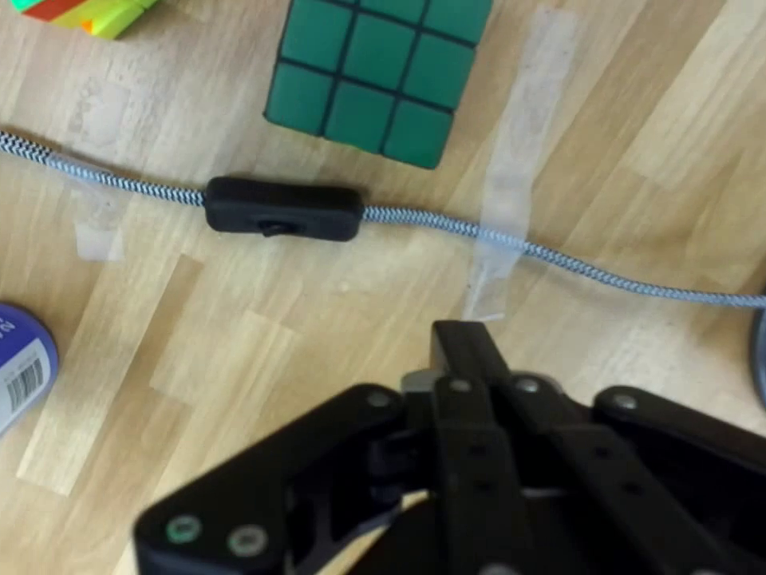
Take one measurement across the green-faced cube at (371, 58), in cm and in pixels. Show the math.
Actual size: about 5.3 cm
Edge pixels: (284, 32), (463, 86)
Size in the image = sqrt((463 - 284)^2 + (86 - 32)^2) = 187 px
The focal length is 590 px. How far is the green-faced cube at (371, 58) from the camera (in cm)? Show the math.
Depth = focal length * actual size / size in the image = 590 * 5.3 / 187 = 16.7 cm
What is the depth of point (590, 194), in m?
0.239
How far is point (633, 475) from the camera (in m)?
0.091
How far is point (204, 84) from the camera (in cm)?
22.0
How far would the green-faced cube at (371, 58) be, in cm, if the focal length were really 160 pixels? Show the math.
Depth = focal length * actual size / size in the image = 160 * 5.3 / 187 = 4.5 cm
